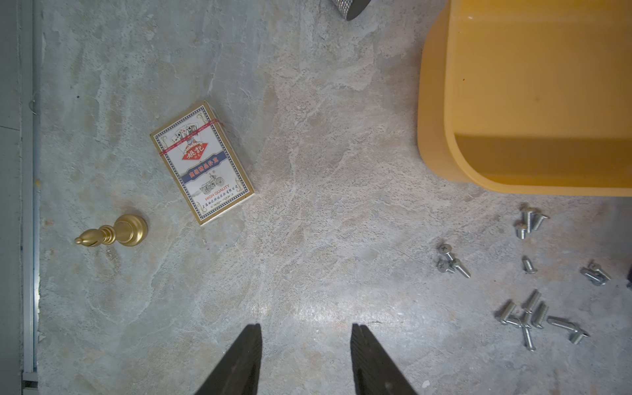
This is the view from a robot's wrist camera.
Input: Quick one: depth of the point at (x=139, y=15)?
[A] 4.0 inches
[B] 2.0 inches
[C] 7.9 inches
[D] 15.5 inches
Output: [C]
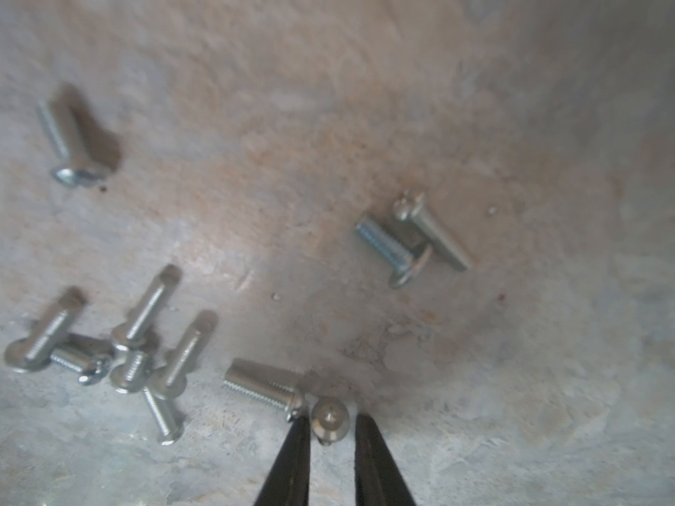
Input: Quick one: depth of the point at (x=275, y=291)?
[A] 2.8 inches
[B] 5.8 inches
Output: [A]
